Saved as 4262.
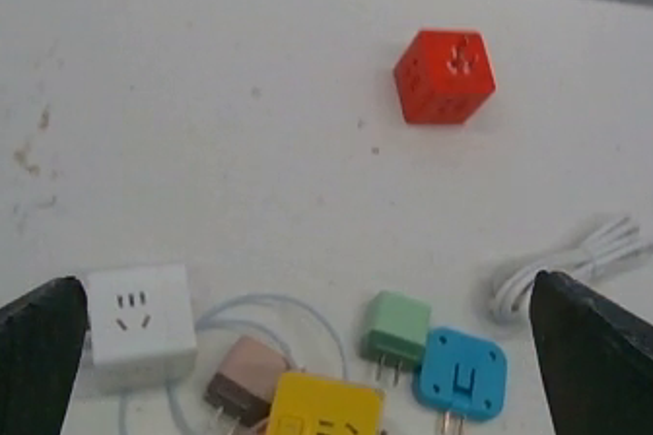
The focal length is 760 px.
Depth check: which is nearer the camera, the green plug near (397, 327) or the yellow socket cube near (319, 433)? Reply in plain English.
The yellow socket cube is in front.
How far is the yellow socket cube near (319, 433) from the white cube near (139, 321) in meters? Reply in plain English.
About 0.123 m.
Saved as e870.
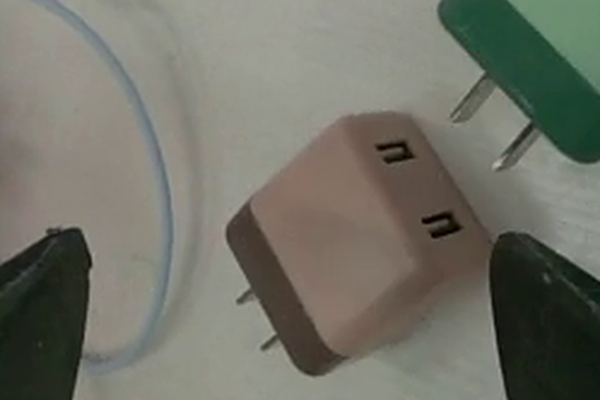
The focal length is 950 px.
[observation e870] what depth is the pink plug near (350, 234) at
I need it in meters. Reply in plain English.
Roughly 0.190 m.
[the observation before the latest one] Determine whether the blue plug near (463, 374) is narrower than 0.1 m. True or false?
true
